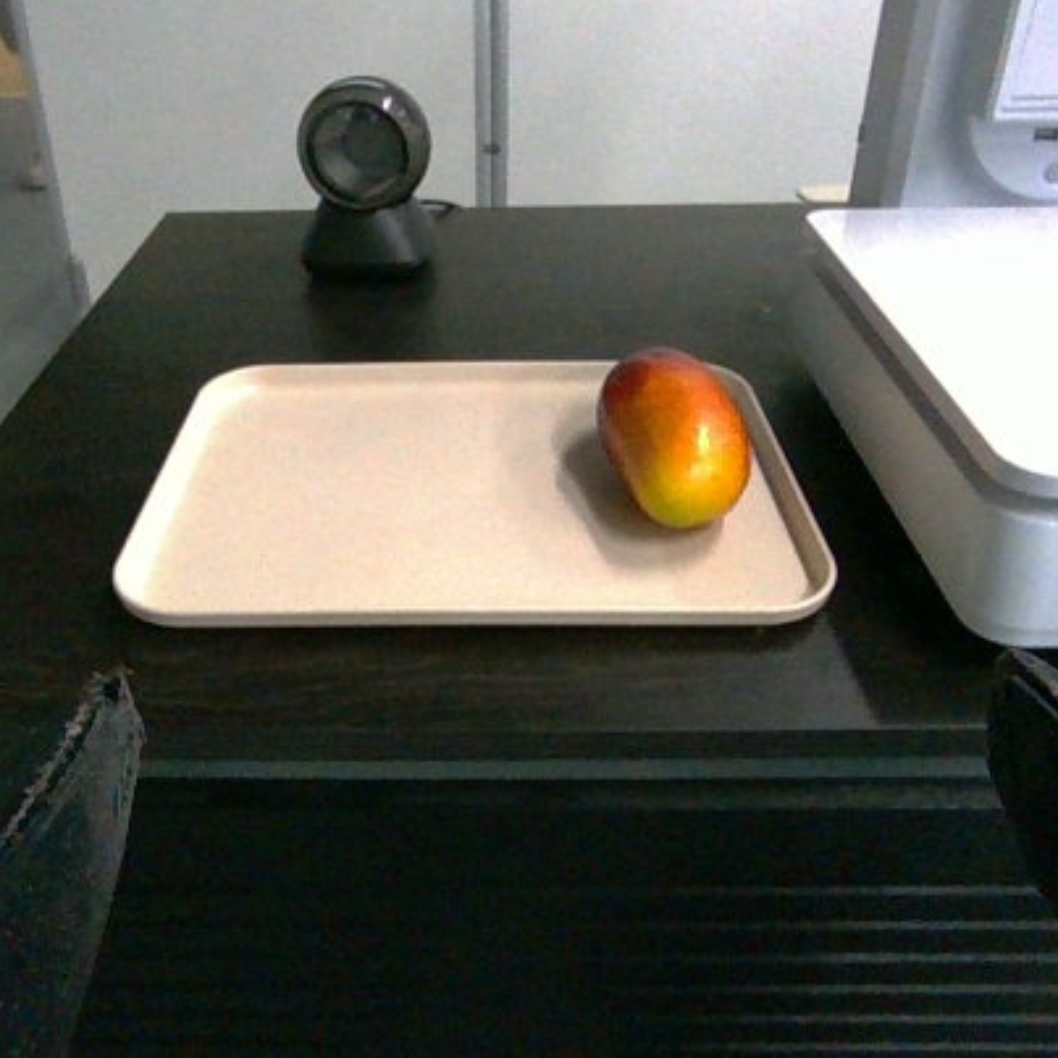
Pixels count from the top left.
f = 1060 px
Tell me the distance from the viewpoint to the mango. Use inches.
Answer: 18.0 in from the camera.
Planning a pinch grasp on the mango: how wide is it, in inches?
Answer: 2.4 in
